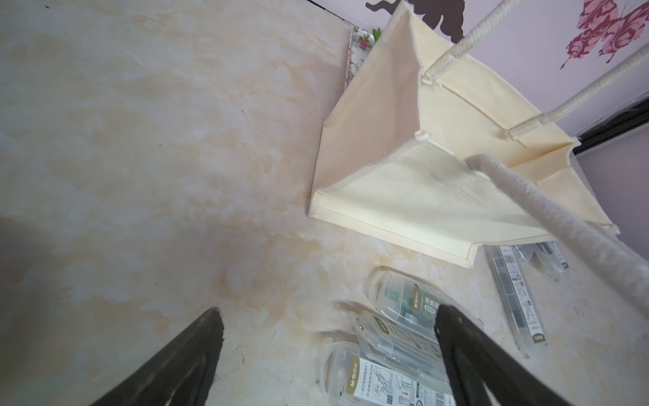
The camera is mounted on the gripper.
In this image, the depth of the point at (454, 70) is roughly 20.5 centimeters.
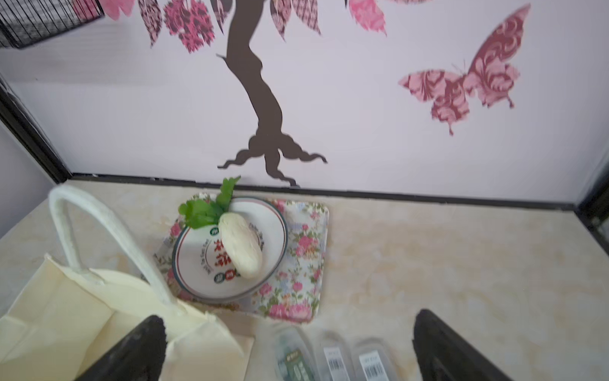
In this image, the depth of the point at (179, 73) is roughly 46.0 centimeters.
